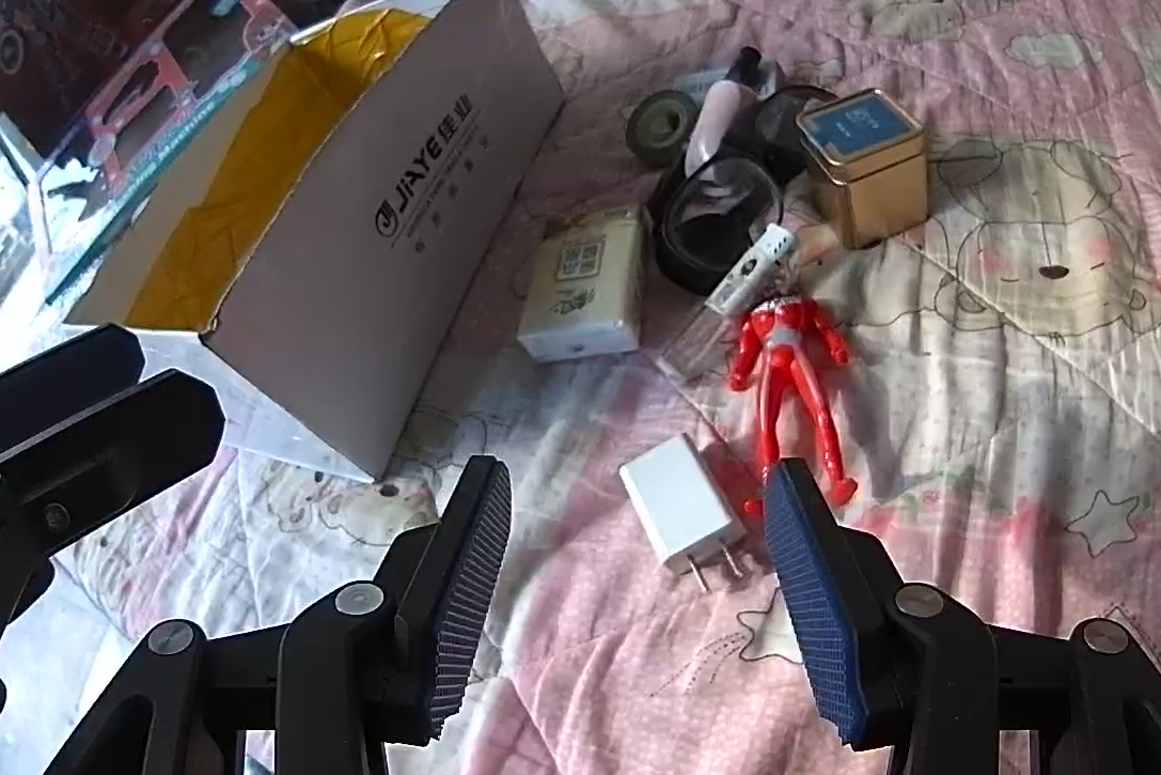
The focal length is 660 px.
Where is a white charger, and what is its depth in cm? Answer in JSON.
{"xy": [687, 517], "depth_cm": 22.1}
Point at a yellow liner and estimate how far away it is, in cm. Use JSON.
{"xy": [318, 78], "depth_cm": 50.4}
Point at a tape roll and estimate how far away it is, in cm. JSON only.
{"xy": [657, 132], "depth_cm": 39.8}
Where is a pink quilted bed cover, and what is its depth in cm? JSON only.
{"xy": [1054, 440], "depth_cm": 20.2}
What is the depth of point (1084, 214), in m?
0.255
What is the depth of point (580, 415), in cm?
28.2
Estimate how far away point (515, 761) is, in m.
0.194
